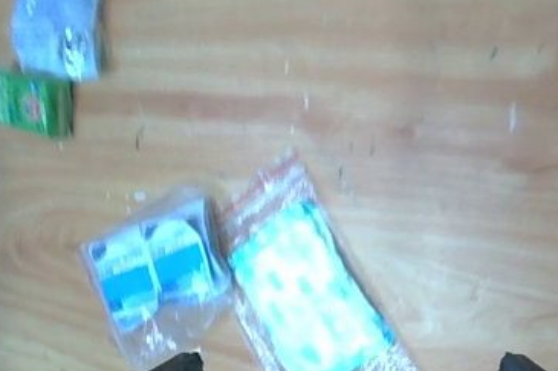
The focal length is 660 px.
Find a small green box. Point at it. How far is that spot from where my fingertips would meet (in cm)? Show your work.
Where the fingertips would meet: at (349, 365), depth ≈ 14.9 cm
Small green box: at (28, 98), depth ≈ 38.9 cm
Forward = object depth - fingertip depth = 38.9 - 14.9 = 24.0 cm
Right of the fingertips ≈ -20.1 cm
Down from the fingertips ≈ -12.7 cm
Distance = sqrt(forward^2 + right^2 + down^2) = sqrt(24.0^2 + (-20.1)^2 + (-12.7)^2) = 33.8 cm
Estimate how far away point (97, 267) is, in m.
0.409
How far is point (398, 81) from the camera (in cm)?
30.8
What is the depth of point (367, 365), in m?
0.342
